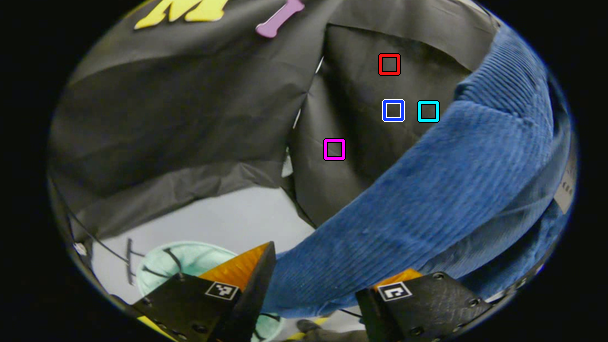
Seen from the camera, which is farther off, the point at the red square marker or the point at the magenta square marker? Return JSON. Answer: {"answer": "point at the magenta square marker"}
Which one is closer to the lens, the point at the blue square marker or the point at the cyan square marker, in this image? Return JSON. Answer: {"answer": "point at the cyan square marker"}
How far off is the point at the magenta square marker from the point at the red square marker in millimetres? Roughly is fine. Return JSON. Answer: {"answer_mm": 521}
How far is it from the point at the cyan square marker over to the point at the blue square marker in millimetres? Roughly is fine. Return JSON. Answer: {"answer_mm": 144}
